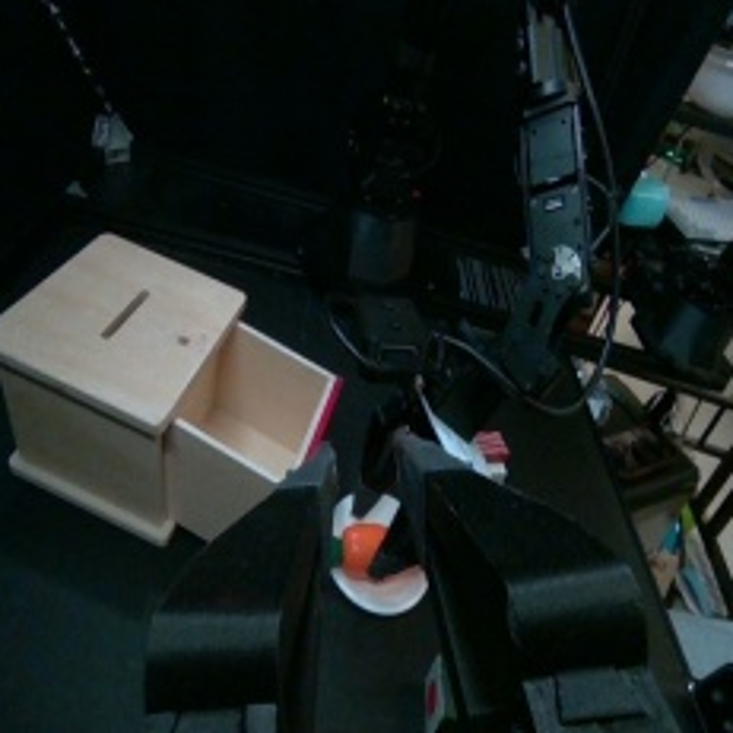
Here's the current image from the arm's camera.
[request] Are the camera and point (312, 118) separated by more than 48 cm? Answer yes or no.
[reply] Yes
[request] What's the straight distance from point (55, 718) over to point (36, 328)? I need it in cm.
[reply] 21.1 cm
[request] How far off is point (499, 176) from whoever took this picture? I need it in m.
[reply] 0.894 m
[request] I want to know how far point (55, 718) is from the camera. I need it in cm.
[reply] 32.8 cm
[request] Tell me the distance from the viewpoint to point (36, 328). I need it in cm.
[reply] 37.4 cm
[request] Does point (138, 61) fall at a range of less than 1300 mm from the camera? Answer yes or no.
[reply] Yes
